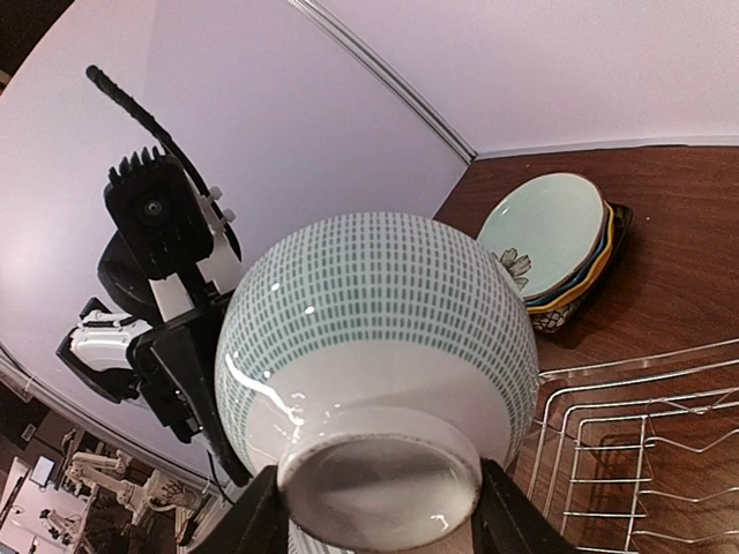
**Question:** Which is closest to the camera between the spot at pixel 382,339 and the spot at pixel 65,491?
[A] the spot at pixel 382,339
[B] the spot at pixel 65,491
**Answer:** A

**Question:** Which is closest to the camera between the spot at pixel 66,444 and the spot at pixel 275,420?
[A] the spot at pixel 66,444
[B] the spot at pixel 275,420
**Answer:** B

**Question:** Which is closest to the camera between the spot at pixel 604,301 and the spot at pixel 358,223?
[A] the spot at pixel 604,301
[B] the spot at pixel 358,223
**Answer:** B

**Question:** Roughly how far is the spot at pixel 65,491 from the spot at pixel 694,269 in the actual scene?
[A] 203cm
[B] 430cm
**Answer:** B

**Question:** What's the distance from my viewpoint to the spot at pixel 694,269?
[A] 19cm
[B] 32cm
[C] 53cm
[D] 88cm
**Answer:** B

